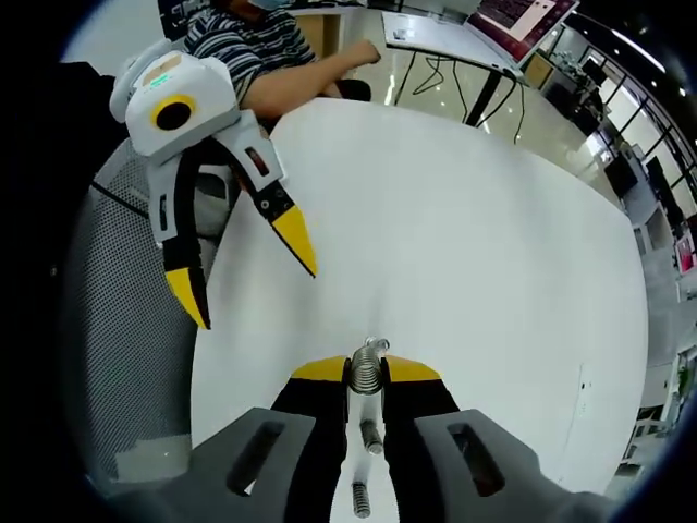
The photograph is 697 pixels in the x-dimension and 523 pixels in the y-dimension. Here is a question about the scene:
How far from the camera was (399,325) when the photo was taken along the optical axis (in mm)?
231

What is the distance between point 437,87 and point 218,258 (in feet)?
7.093

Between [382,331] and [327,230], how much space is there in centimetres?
12.9

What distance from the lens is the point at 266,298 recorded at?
0.231m

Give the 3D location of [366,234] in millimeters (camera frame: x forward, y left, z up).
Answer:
(266, -11, 27)

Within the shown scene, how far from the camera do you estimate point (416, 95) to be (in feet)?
4.769

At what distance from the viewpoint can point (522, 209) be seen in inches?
11.90

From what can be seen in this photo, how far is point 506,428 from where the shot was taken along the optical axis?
0.184 m

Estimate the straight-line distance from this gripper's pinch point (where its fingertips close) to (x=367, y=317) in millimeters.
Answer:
107

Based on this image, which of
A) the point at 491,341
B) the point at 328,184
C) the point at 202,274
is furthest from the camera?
the point at 328,184

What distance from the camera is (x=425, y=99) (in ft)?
4.711

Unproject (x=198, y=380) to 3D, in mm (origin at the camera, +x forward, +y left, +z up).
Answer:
(189, 181, -140)

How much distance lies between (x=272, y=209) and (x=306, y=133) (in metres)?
0.250

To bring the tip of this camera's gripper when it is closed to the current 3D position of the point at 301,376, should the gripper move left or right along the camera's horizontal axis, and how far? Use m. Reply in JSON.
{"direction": "left", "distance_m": 0.027}

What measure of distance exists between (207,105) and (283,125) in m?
0.275

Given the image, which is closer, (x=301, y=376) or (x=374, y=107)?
(x=301, y=376)

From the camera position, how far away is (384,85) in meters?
1.522

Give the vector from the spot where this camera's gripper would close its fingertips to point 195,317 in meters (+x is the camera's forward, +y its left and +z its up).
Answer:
(0.005, 0.119, 0.020)

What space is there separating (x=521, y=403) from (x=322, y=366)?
28.6cm

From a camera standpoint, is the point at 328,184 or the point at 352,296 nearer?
the point at 352,296

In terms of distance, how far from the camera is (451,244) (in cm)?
26.8

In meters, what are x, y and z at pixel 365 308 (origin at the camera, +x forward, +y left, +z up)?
(0.235, -0.008, -0.052)

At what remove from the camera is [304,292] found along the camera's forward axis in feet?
0.777

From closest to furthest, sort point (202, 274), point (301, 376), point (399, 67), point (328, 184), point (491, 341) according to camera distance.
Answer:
point (301, 376), point (202, 274), point (491, 341), point (328, 184), point (399, 67)

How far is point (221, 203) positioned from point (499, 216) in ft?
1.272

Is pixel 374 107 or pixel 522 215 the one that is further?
pixel 374 107

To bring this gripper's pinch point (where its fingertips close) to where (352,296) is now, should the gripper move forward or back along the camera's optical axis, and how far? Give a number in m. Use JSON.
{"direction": "forward", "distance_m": 0.113}
